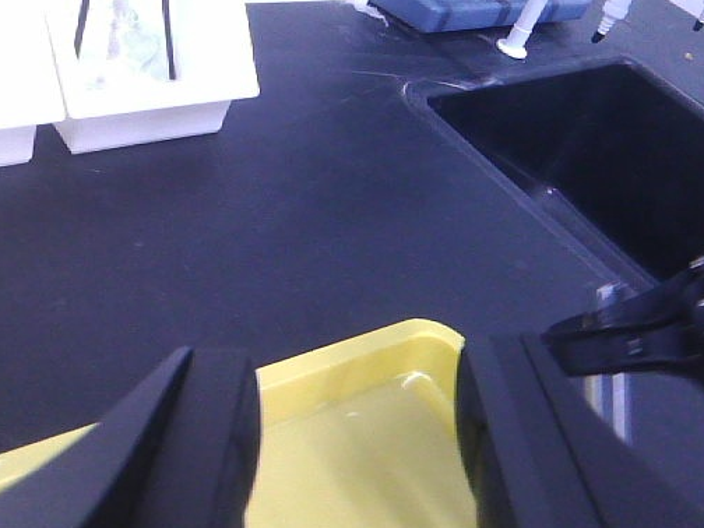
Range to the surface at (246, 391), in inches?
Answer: Roughly 4.4 in from the viewpoint.
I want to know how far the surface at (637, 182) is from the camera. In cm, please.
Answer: About 111.3 cm from the camera.
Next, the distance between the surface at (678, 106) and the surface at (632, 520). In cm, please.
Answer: It comes to 110.8 cm.
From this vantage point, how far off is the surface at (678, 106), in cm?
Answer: It's 104.6 cm away.
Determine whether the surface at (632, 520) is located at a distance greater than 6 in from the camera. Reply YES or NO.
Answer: NO.
